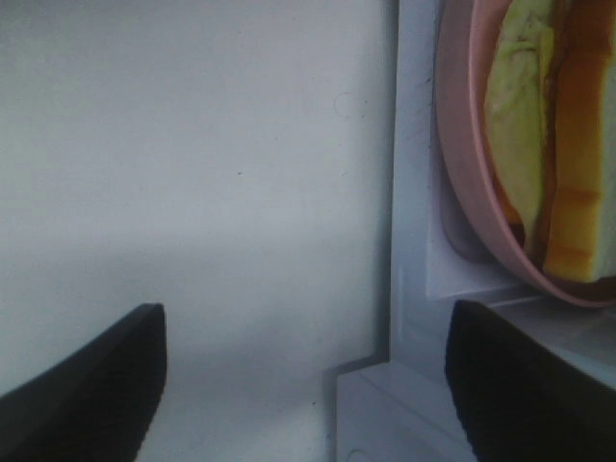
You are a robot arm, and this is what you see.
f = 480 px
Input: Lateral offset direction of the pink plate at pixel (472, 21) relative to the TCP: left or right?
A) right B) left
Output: A) right
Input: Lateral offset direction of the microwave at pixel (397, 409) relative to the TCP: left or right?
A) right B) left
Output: A) right
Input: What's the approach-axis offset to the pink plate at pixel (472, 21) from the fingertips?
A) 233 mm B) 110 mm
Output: B) 110 mm
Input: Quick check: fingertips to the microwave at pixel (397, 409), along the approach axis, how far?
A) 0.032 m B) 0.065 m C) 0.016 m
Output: B) 0.065 m
